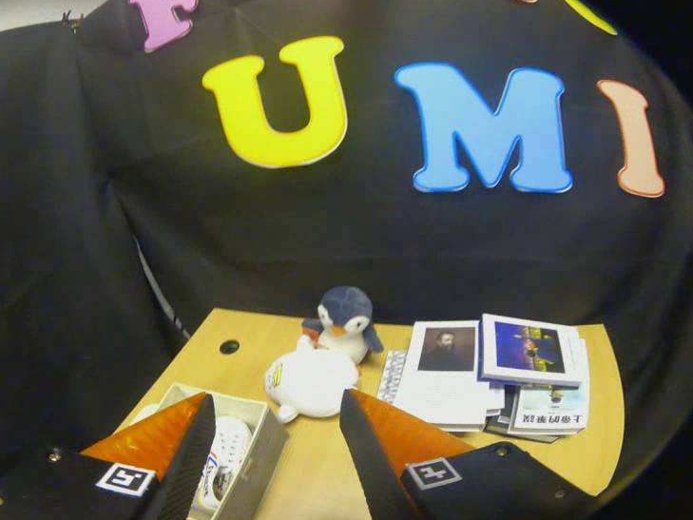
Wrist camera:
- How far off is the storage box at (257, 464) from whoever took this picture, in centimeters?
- Close to 35.5cm.
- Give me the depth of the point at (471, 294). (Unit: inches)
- It's 27.7in away.
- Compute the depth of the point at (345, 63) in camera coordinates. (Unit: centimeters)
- The depth is 50.1cm.
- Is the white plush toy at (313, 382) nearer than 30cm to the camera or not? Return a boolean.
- false
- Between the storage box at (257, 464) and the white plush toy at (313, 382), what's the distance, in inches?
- Estimated: 7.8in.
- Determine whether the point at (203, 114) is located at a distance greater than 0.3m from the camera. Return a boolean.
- true
